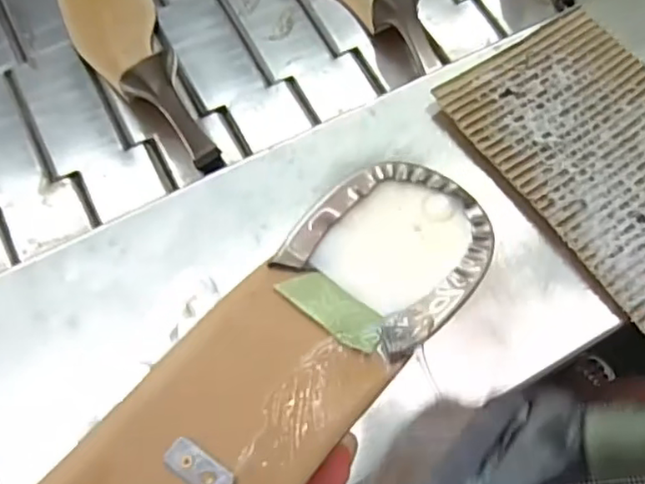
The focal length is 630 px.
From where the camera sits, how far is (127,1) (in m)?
0.620

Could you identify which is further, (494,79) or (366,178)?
(494,79)

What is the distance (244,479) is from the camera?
0.137m

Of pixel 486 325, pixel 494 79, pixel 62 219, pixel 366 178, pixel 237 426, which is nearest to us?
pixel 237 426

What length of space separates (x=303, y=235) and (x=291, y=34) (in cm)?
46.0

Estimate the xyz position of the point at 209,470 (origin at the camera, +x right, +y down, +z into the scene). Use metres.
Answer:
(-0.023, 0.049, 0.137)

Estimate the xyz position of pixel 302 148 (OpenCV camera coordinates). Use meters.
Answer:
(-0.012, -0.069, 0.485)

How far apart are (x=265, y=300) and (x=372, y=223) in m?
0.039

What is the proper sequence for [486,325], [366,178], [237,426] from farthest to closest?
[486,325] → [366,178] → [237,426]

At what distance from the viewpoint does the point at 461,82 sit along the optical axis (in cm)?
47.9

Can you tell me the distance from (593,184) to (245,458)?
1.255 feet

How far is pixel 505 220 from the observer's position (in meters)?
0.452

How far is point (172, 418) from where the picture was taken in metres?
0.140

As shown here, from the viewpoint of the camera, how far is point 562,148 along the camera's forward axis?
0.453 m

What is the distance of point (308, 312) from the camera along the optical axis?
0.152 meters

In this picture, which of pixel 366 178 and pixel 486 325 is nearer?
pixel 366 178

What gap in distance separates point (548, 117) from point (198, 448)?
407 millimetres

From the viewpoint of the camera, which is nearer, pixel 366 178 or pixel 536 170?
pixel 366 178

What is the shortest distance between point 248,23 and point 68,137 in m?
0.185

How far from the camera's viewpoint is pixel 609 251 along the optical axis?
16.31 inches

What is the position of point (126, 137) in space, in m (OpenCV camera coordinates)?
(-0.159, -0.086, 0.560)

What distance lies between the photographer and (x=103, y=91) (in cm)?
58.2

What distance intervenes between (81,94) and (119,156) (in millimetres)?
73
